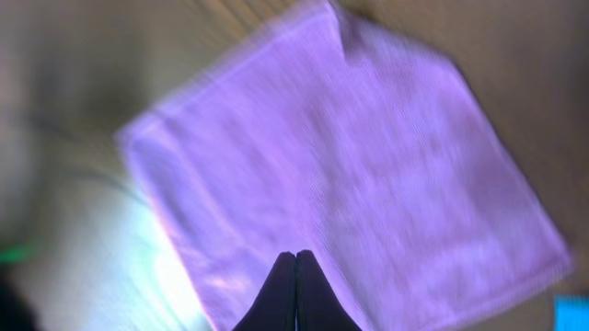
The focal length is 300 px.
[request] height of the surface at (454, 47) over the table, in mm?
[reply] 0 mm
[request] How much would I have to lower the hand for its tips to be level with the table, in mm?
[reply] 182 mm
